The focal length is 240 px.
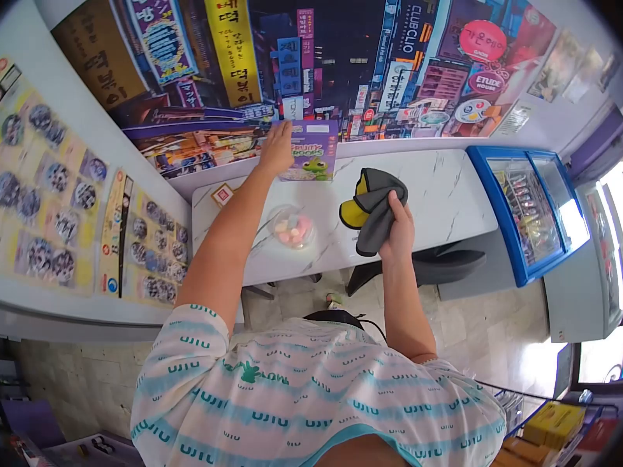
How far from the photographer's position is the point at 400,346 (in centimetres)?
38.2

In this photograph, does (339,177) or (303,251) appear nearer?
(303,251)

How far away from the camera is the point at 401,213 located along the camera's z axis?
39.4cm

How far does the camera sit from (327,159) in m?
0.72

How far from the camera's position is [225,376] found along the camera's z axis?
17.7 centimetres

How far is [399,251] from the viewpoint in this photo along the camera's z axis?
1.268 feet

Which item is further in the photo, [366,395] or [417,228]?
[417,228]

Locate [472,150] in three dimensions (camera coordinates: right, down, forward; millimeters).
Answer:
(784, -403, 918)

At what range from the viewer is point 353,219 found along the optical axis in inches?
18.97

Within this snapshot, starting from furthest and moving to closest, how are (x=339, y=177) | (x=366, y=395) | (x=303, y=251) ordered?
(x=339, y=177), (x=303, y=251), (x=366, y=395)

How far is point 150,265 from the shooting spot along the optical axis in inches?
20.82

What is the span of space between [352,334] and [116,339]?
1.704 ft

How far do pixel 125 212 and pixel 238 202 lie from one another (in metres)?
0.34

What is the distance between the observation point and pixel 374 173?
42.2 cm

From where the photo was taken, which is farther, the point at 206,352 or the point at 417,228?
the point at 417,228

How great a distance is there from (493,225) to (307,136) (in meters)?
0.83

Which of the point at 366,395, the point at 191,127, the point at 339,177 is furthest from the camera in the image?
the point at 339,177

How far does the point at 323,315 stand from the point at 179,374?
18.76 inches

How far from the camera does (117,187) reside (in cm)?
43.5

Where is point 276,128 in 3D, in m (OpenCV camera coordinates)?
(-0.084, -0.256, 0.540)

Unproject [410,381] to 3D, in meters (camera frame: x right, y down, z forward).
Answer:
(0.109, 0.158, 0.206)

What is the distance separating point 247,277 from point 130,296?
399mm

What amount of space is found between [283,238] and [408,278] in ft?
1.35
